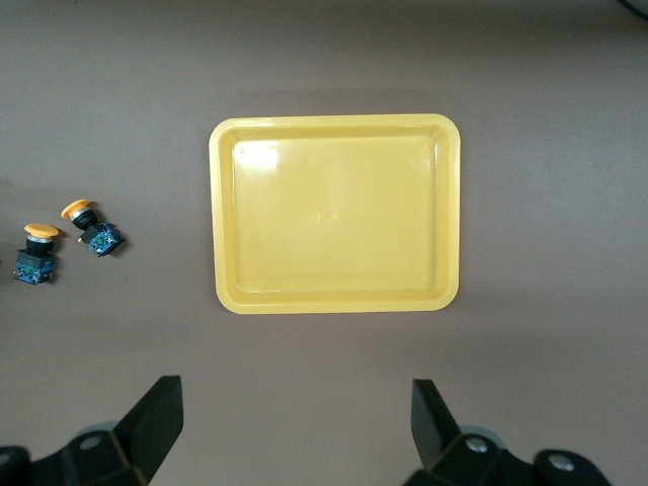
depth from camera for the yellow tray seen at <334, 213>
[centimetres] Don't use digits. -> Fifty-six centimetres.
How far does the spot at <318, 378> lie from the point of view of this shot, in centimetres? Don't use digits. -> Fifty-eight centimetres.
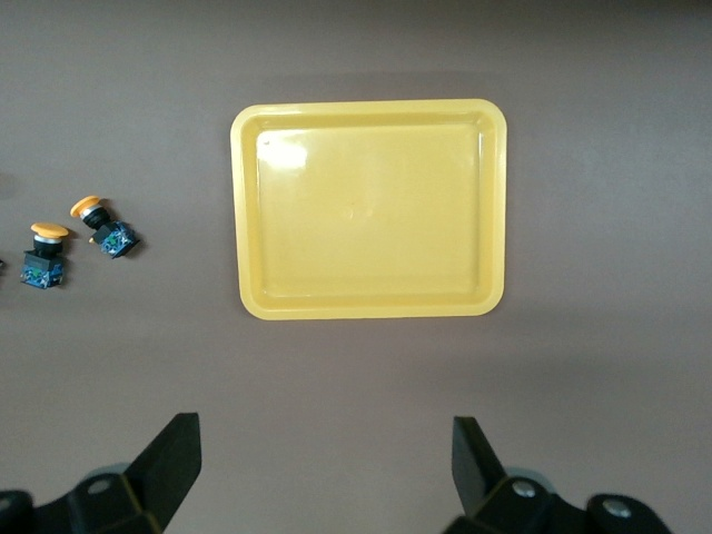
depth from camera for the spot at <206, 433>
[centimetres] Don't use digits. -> Sixty centimetres.
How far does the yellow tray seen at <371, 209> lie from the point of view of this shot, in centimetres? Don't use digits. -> Fifty-six centimetres.
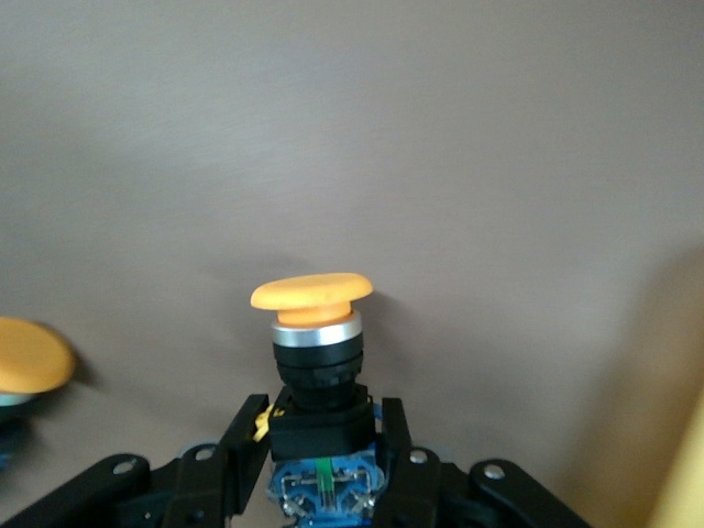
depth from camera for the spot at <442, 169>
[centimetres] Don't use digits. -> Seventeen centimetres.
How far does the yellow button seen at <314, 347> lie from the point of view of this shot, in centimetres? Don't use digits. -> Thirteen centimetres.
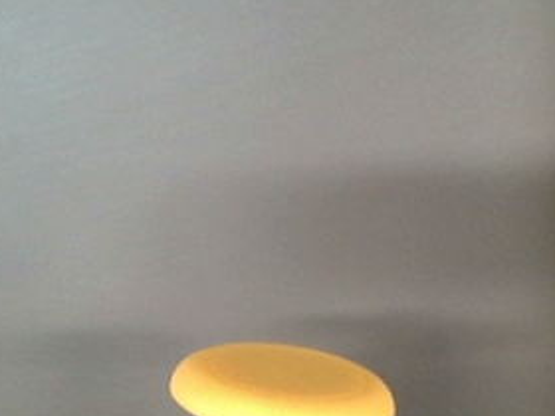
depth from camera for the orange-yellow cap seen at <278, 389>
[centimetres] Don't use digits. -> Twelve centimetres.
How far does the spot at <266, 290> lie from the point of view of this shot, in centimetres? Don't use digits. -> Twenty-one centimetres.
